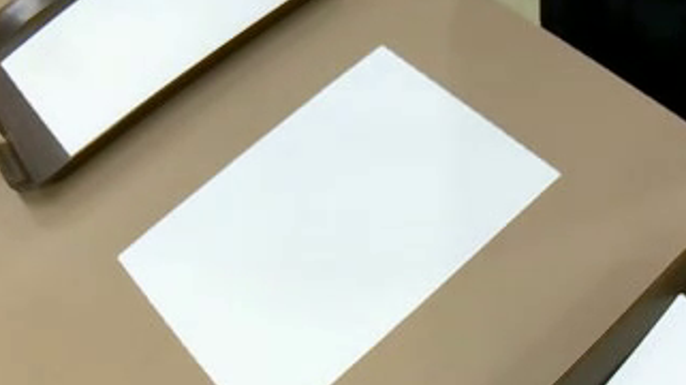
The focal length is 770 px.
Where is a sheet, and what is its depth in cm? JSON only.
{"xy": [291, 262], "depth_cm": 57.6}
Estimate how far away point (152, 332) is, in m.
0.562
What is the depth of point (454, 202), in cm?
58.3
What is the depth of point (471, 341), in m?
0.523
